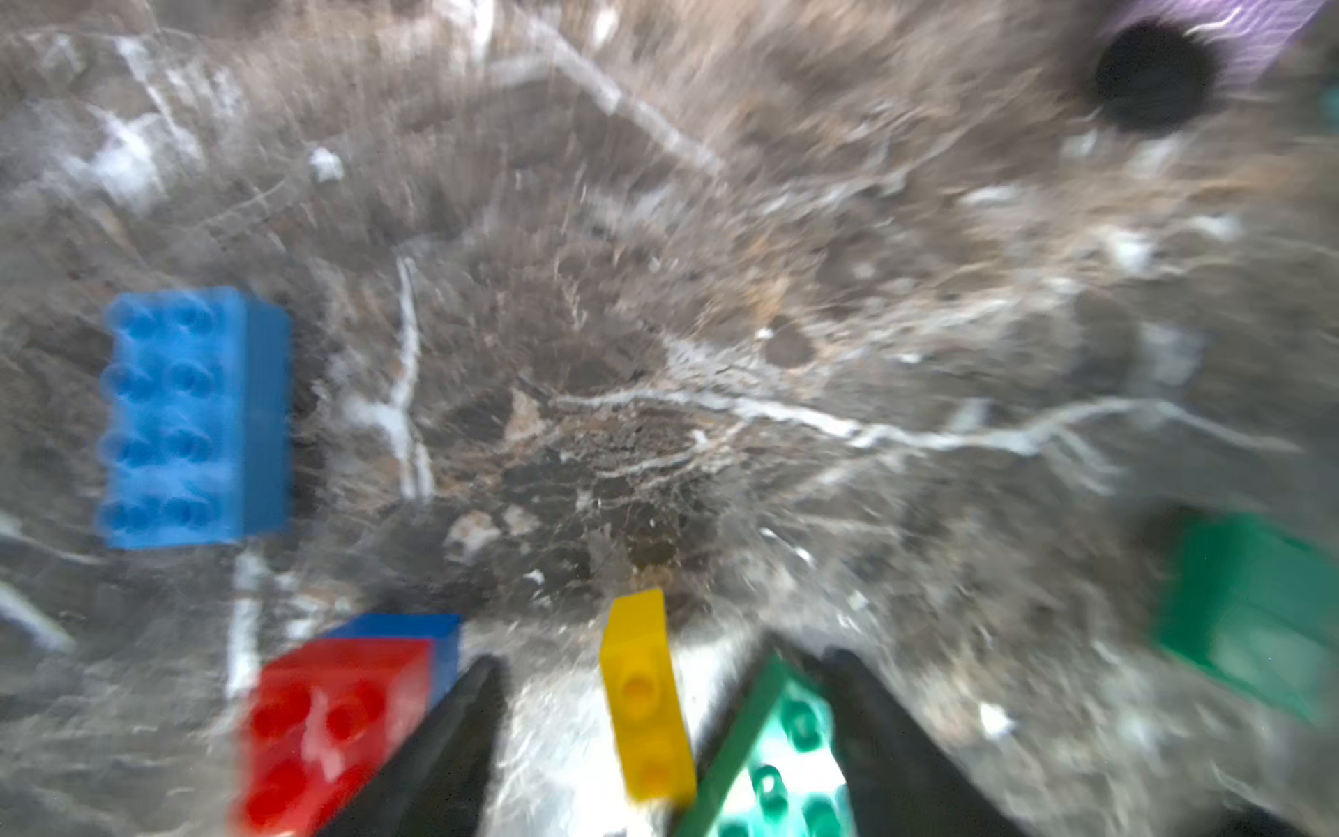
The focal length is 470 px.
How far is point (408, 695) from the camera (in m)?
0.11
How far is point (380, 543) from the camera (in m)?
0.14
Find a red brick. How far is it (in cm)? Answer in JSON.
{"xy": [326, 710], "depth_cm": 10.2}
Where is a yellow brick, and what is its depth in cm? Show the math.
Location: (644, 697)
Edges: (609, 709), (678, 696)
Span in pixels = √((678 − 609)² + (709 − 696)²) = 70 px
Real span ≈ 1.5 cm
Depth = focal length × real span ÷ span in pixels = 470 × 1.5 ÷ 70 = 10.1 cm
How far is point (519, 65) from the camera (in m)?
0.16
